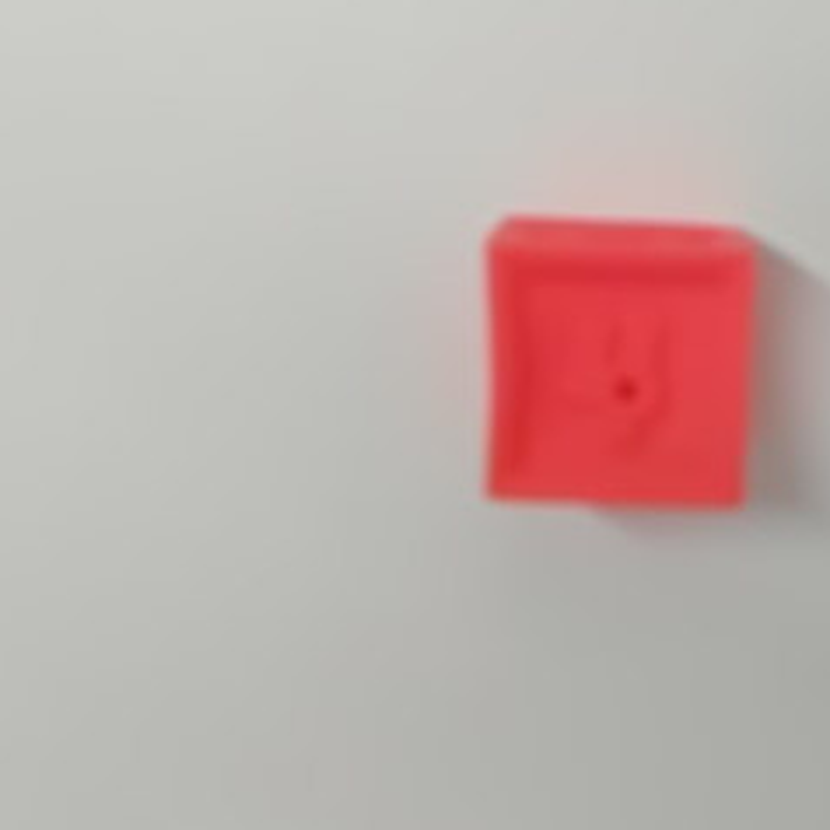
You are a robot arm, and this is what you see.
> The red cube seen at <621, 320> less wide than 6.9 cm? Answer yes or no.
yes
